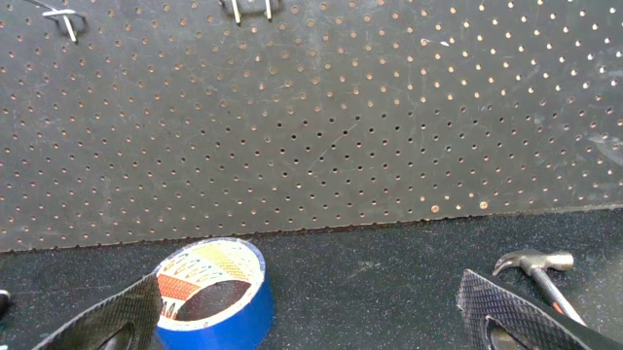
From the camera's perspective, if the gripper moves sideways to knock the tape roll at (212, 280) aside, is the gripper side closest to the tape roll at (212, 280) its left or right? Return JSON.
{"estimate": "left"}
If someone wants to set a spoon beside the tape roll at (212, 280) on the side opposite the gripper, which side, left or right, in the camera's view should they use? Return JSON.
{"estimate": "left"}
